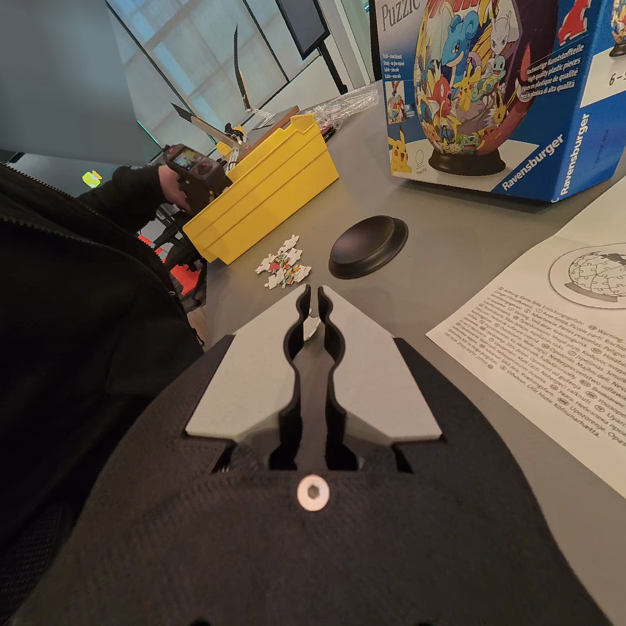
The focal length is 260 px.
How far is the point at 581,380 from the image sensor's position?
120 millimetres

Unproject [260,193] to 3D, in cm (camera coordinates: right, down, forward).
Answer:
(-8.9, -20.3, 44.7)

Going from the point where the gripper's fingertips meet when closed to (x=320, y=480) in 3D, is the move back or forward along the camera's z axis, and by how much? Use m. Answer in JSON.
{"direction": "back", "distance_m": 0.100}

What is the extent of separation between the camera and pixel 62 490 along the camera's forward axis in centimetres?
19.1

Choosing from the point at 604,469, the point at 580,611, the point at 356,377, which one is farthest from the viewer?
the point at 604,469

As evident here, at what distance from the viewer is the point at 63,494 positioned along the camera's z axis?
192mm

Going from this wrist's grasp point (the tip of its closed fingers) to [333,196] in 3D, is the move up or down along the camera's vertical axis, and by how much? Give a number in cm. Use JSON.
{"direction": "up", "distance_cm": 17.7}

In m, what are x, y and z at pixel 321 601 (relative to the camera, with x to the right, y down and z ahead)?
(0.001, 0.042, 0.038)

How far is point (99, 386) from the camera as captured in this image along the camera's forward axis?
0.23 meters

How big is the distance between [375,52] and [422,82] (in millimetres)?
1378

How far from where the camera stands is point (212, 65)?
12.680 ft

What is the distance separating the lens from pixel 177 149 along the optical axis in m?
0.43

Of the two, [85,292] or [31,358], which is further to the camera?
[85,292]

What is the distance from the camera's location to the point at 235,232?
47.4 cm

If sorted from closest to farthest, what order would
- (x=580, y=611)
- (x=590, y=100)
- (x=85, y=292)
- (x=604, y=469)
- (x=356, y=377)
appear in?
1. (x=580, y=611)
2. (x=356, y=377)
3. (x=604, y=469)
4. (x=590, y=100)
5. (x=85, y=292)

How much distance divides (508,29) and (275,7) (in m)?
5.50

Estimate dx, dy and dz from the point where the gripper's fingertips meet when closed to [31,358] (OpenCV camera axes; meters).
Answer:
(-0.207, 0.048, 0.040)

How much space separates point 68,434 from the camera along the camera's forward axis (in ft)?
0.67

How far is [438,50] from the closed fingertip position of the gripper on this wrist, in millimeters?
213

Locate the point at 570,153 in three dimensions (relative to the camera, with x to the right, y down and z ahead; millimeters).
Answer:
(151, -94, 154)

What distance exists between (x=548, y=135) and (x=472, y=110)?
2.41 inches

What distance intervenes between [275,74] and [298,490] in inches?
219.40

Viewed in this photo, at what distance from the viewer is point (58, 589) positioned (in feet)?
0.14

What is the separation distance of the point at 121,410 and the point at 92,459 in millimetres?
39

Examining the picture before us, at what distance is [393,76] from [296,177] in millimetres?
221

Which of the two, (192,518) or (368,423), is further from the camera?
(368,423)

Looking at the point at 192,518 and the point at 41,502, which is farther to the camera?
the point at 41,502
